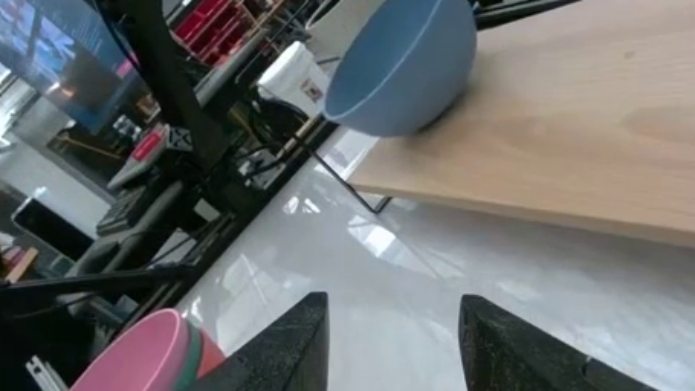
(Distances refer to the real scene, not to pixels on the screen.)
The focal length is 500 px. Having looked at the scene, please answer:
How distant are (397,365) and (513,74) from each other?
0.237 meters

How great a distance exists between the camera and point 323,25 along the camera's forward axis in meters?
0.607

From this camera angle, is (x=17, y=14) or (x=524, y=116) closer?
(x=524, y=116)

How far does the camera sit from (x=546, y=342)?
0.077 m

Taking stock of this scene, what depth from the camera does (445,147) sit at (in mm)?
382

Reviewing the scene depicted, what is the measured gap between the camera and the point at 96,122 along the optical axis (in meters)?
1.450

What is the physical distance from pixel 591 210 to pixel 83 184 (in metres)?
5.345

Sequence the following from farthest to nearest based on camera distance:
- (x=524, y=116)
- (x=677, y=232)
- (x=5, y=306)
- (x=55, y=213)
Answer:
1. (x=55, y=213)
2. (x=5, y=306)
3. (x=524, y=116)
4. (x=677, y=232)

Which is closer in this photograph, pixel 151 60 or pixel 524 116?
pixel 524 116

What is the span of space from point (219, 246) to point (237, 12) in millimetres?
4794

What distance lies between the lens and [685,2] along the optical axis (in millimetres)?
295

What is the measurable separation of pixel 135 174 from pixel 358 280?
916 millimetres

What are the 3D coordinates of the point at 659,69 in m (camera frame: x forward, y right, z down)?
(0.270, 0.169, -0.068)

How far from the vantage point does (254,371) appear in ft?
0.223

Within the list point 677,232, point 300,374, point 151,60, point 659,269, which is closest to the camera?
point 300,374

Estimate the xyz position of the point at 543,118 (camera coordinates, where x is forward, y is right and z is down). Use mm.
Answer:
(317, 124, -49)

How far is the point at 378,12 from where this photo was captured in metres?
0.476

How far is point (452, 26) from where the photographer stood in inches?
14.15

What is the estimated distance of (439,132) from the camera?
411 millimetres

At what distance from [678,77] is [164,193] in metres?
1.053

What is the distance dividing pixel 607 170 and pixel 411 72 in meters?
0.159

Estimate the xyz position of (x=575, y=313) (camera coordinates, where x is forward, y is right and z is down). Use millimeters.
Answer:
(254, 119, 62)

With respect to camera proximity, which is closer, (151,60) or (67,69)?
(151,60)
